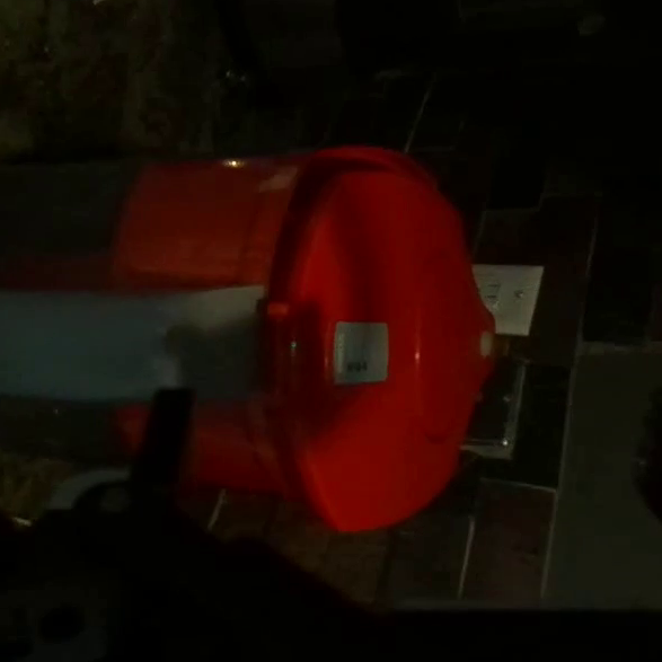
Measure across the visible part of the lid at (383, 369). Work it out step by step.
Real span ≈ 14.3 cm
Edges: (366, 149), (396, 521)
Span in the image = √((396 - 366)² + (521 - 149)²) = 373 px
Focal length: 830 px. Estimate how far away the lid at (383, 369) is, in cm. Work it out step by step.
Depth = focal length × real span / span in the image = 830 × 14.3 / 373 = 31.8 cm
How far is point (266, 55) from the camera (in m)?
0.694
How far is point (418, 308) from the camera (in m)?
0.328
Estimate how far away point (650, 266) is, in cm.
64.7
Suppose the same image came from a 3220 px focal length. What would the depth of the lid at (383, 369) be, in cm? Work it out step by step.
Depth = focal length × real span / span in the image = 3220 × 14.3 / 373 = 123.4 cm
